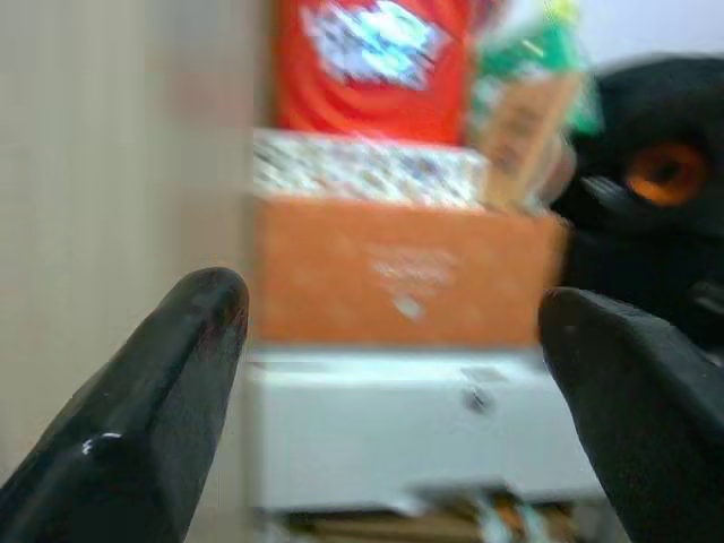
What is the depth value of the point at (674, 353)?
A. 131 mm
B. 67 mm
B
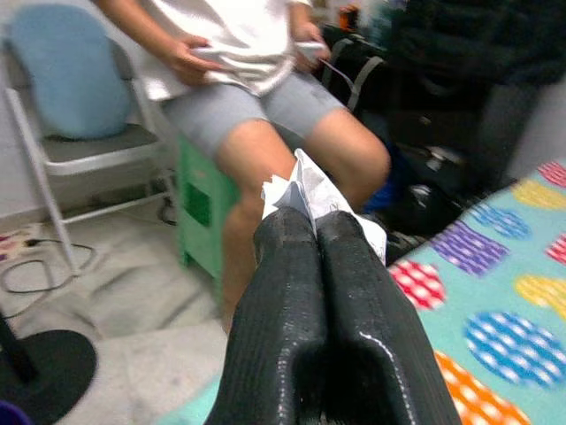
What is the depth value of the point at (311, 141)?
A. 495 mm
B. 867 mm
B
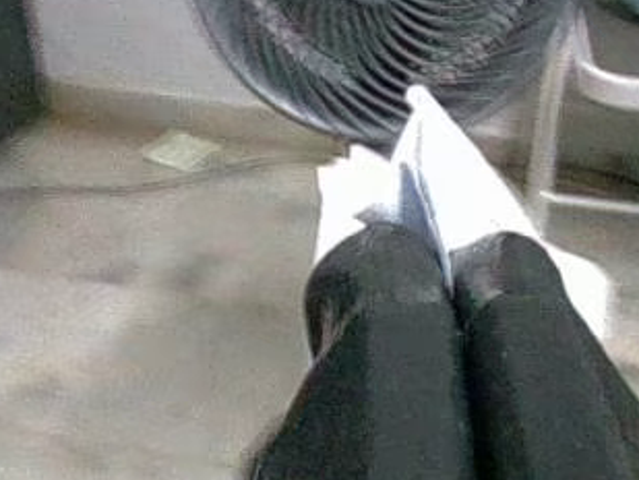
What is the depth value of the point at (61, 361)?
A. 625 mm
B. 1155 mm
B
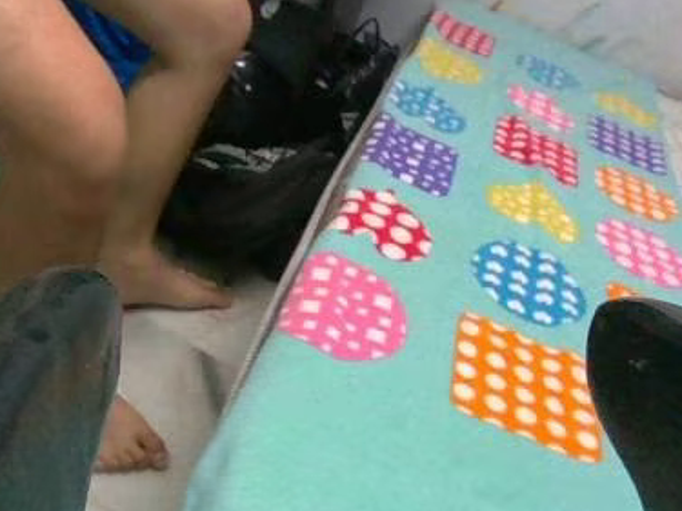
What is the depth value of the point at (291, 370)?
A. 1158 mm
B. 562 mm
B
